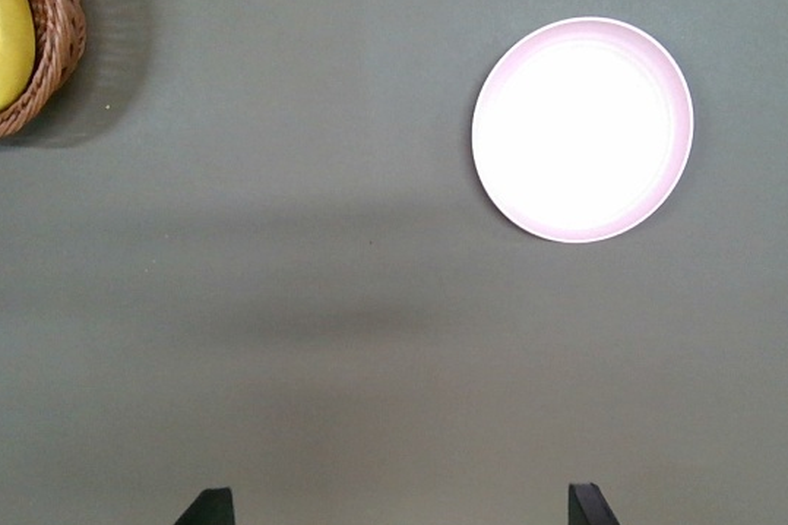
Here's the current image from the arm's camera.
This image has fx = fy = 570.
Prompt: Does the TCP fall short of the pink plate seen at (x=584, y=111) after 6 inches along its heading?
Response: Yes.

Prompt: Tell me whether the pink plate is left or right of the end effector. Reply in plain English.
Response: Pretty sure it's right.

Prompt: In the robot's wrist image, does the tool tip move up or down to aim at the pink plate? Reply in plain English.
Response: Move up in the image.

